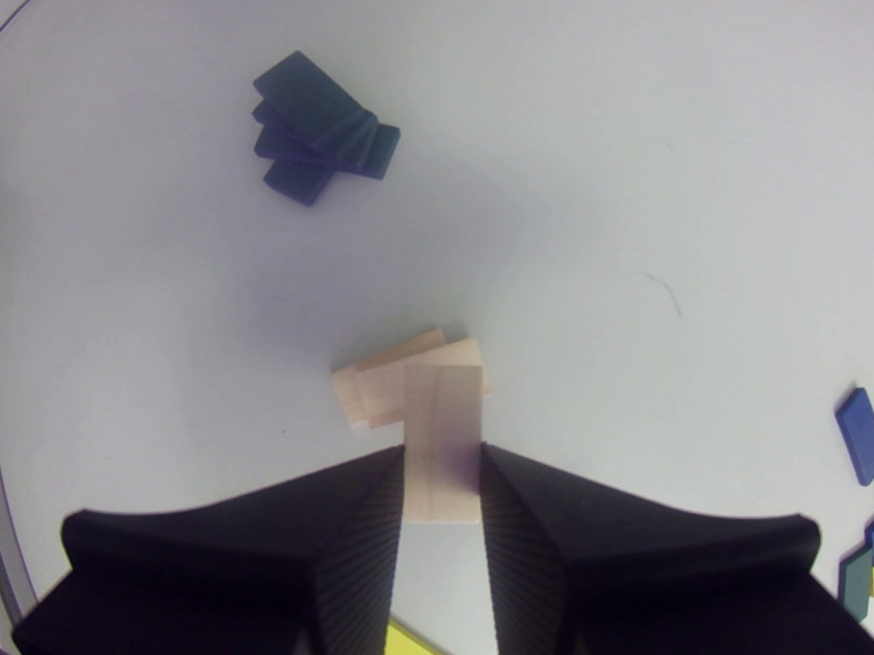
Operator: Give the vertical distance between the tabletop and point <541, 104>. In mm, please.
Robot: 0 millimetres
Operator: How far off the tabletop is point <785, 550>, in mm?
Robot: 108 millimetres
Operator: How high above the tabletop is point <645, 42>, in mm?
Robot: 0 millimetres
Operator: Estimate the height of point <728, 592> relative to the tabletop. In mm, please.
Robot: 105 millimetres
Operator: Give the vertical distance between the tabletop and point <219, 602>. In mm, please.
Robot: 107 millimetres
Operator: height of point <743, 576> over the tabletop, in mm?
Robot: 107 millimetres
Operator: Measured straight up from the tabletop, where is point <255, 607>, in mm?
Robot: 106 millimetres
